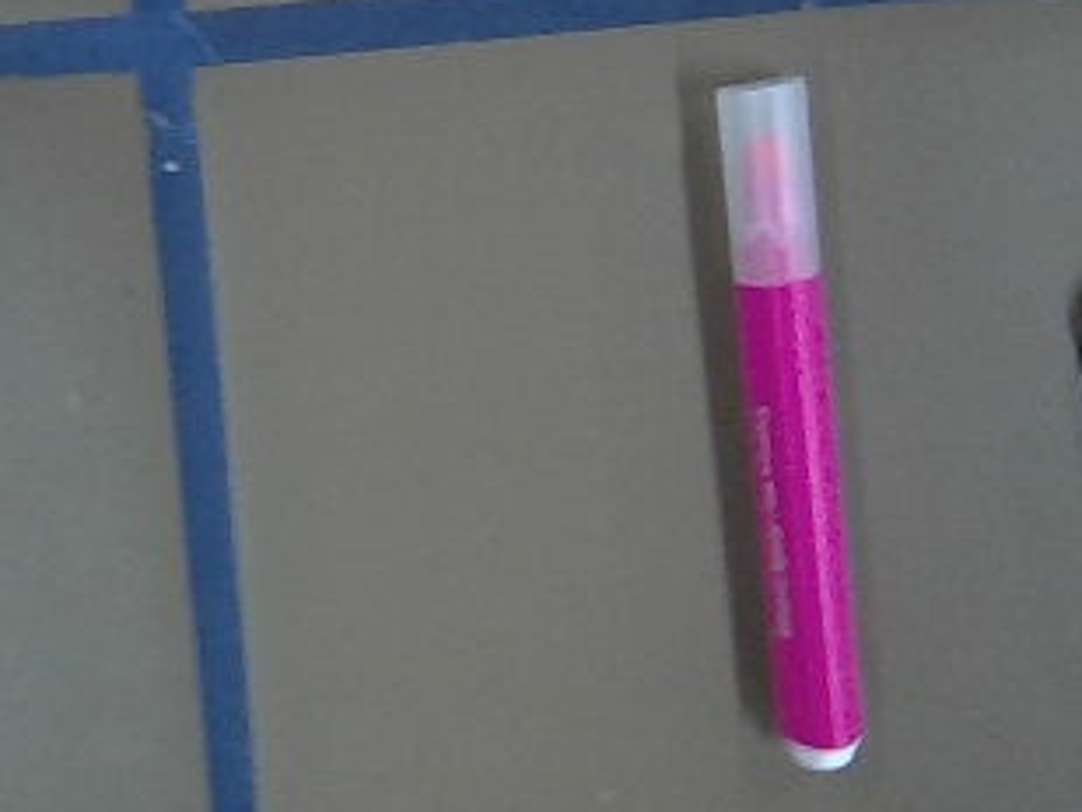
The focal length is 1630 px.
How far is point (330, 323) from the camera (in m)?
0.310
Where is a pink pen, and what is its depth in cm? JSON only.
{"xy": [765, 113], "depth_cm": 29.0}
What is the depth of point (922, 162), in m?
0.299
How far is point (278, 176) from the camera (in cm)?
30.3
